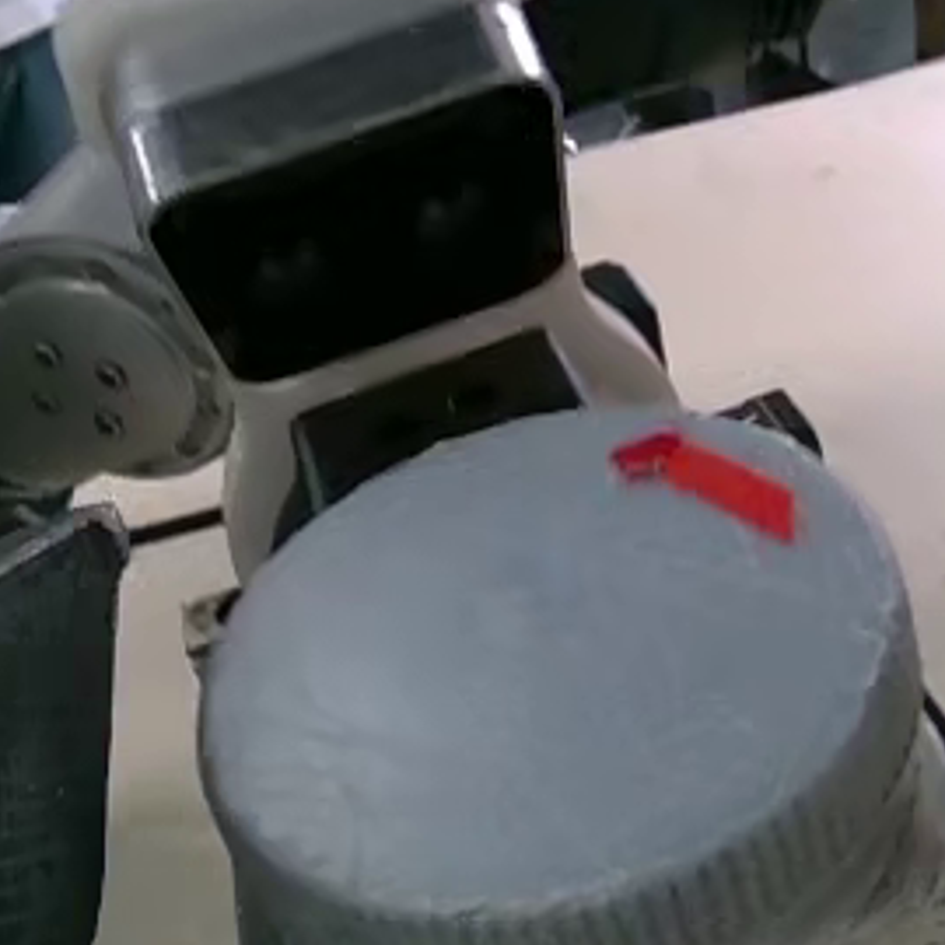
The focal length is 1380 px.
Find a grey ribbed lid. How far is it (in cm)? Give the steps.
Location: (554, 733)
Edges: (223, 827), (904, 600)
Span in pixels = sqrt((904 - 223)^2 + (827 - 600)^2) = 718 px
True span: about 4.6 cm
Depth = focal length * true span / span in pixels = 1380 * 4.6 / 718 = 8.8 cm
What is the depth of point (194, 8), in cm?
12.8
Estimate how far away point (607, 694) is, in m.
0.08
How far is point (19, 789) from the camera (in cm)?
7.9
